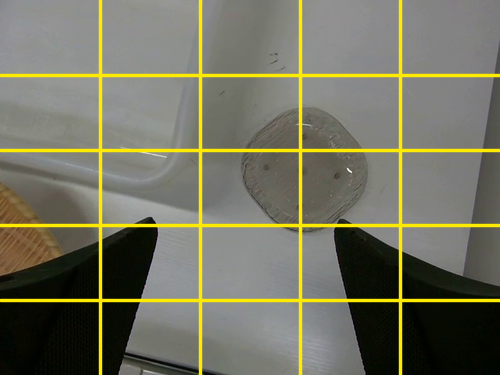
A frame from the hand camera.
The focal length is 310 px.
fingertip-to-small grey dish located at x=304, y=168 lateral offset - 6 centimeters right
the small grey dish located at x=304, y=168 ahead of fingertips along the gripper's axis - 19 centimeters
